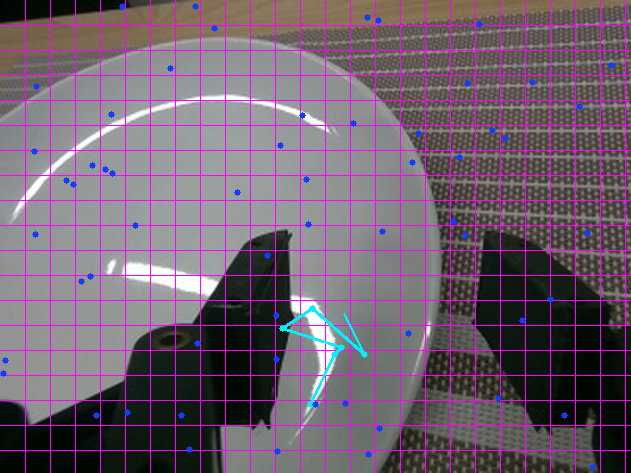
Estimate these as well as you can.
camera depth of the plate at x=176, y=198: 18.2cm
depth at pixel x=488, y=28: 19.3cm
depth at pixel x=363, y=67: 20.3cm
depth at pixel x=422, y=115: 17.4cm
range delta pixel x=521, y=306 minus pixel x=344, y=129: -8.5cm
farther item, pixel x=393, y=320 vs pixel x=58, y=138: pixel x=58, y=138
